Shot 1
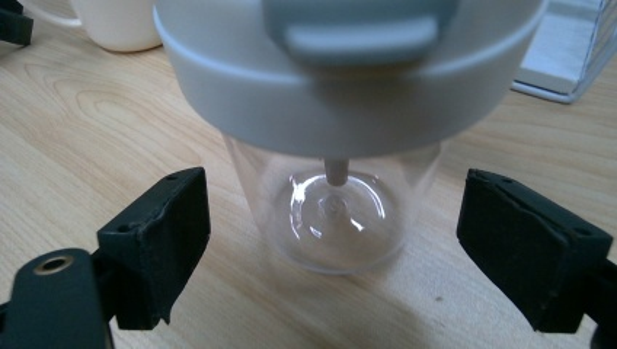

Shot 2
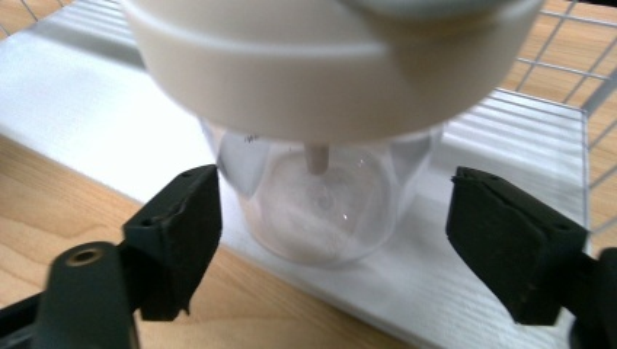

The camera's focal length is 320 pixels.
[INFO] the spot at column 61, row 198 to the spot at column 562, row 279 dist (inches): 8.6
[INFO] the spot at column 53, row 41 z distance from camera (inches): 9.4
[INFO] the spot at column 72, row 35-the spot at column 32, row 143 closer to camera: spot at column 32, row 143
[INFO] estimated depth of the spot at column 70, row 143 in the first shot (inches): 7.6
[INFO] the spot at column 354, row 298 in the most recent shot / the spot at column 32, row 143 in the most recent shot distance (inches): 7.7
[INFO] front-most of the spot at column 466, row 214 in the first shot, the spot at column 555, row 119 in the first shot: spot at column 466, row 214 in the first shot
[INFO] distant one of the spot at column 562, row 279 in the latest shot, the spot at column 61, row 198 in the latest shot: spot at column 61, row 198 in the latest shot
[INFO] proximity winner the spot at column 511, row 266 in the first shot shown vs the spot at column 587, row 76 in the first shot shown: spot at column 511, row 266 in the first shot shown
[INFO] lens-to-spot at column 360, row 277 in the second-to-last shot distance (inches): 5.2
